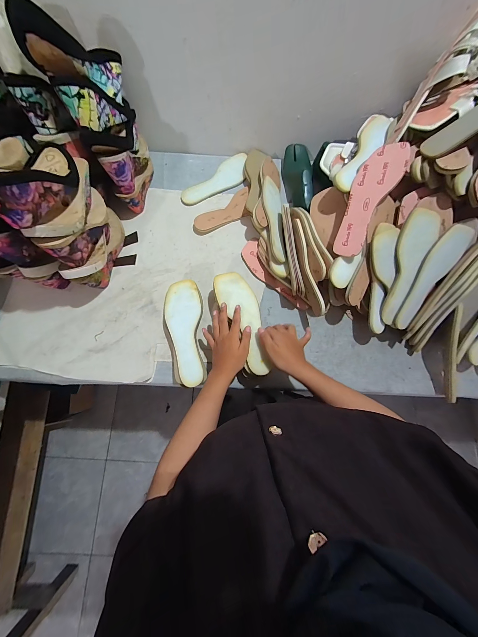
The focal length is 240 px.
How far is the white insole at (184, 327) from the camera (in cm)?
55.9
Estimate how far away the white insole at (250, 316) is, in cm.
53.0
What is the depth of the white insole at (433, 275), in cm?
52.1
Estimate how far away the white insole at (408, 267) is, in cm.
52.1
